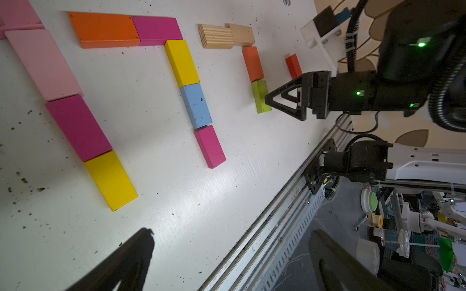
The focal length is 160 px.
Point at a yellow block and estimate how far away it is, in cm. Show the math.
Position in the image: (104, 167)
Edges: (98, 156), (126, 203)
Apparent size = √((126 - 98)² + (203 - 156)²) = 55 px
True size ≈ 5.7 cm
Distance from the camera = focal length × true size / apparent size = 160 × 5.7 / 55 = 16.6 cm
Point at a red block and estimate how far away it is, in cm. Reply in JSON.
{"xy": [292, 60], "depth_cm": 40.3}
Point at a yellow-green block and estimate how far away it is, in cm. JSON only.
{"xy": [259, 85], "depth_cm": 33.1}
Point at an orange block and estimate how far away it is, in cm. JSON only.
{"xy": [102, 30], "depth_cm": 18.3}
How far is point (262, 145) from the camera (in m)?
0.34
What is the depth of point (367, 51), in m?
0.54
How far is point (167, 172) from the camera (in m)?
0.23
